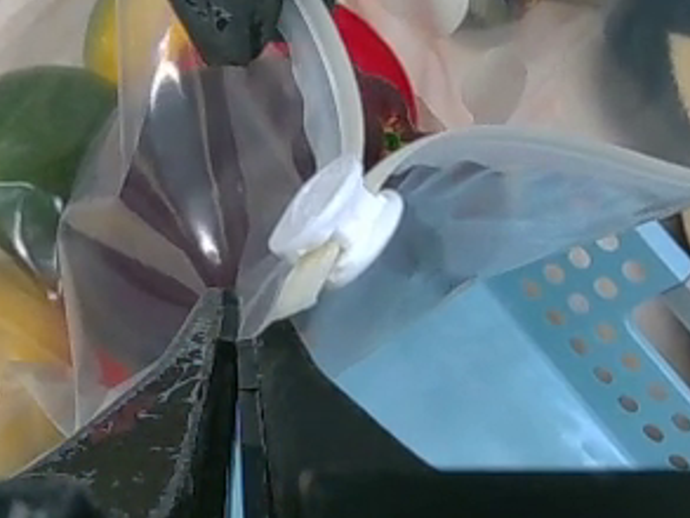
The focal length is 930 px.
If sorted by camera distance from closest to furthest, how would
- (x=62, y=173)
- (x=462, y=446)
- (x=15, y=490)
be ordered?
(x=15, y=490)
(x=62, y=173)
(x=462, y=446)

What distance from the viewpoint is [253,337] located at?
11.9 centimetres

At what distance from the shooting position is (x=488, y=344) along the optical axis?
393 mm

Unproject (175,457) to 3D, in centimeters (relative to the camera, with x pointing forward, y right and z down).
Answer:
(8.1, -1.5, 1.7)

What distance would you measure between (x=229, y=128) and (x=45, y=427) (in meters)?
0.13

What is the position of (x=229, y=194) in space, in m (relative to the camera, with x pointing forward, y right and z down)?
(0.152, -0.019, -0.011)

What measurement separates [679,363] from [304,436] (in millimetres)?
323

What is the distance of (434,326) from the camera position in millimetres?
386

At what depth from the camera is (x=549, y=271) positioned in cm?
37.5

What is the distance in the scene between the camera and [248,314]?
0.13 m

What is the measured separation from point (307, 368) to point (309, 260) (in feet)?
0.04

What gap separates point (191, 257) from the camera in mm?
159

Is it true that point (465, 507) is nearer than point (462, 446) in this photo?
Yes

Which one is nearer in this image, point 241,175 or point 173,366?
point 173,366

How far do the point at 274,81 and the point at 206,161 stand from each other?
0.063 feet

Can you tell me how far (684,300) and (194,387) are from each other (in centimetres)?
27.6

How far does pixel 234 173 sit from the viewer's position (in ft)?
0.50

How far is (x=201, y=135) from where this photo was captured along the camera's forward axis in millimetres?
157

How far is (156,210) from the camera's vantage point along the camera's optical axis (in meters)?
0.17

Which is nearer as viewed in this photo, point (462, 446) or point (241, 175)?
point (241, 175)

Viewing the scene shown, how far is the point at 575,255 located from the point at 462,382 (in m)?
0.07

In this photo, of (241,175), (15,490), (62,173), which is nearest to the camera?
(15,490)

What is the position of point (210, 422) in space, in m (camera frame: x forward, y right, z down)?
(0.093, -0.014, 0.016)
